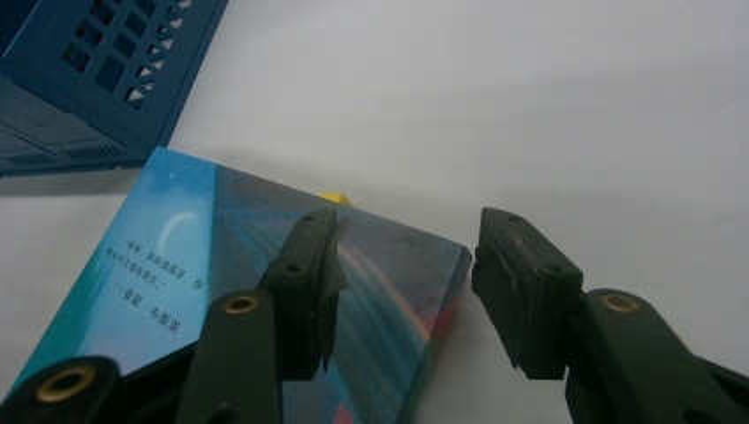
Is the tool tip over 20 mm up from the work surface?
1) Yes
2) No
1
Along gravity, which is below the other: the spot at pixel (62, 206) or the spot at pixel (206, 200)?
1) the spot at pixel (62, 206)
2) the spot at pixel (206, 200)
1
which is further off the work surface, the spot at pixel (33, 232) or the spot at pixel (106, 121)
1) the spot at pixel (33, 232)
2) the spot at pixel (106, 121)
2
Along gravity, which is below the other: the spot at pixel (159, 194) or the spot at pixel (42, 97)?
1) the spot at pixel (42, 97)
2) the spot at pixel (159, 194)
2
